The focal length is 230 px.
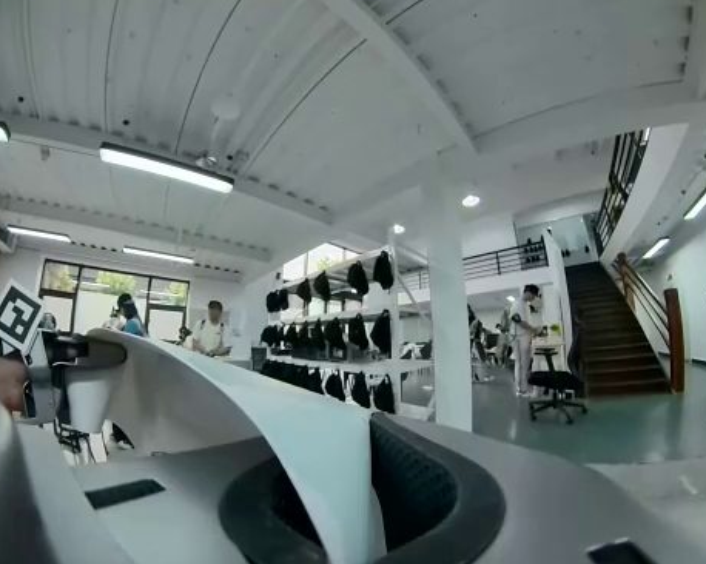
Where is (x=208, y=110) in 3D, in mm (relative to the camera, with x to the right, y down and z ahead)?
(-1150, -1352, 1496)

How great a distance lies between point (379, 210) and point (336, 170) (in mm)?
654

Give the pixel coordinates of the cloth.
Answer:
[219,418]

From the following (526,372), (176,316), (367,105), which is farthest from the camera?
(176,316)

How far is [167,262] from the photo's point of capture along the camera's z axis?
4.53 m

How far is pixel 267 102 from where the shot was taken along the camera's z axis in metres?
1.48

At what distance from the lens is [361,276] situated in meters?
1.71

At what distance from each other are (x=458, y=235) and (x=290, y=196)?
1.89m

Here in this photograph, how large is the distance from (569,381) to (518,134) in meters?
2.31

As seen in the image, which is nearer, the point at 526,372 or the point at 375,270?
the point at 375,270

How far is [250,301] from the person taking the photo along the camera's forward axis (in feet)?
17.75

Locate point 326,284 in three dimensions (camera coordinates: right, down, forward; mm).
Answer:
(-233, 20, 2017)

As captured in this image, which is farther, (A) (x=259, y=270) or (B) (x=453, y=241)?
(A) (x=259, y=270)

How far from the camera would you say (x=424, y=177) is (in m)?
2.04

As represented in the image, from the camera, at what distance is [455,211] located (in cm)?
192.3

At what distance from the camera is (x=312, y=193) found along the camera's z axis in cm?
265.1

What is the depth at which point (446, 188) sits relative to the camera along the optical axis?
190.3 cm

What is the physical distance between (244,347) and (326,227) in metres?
3.65
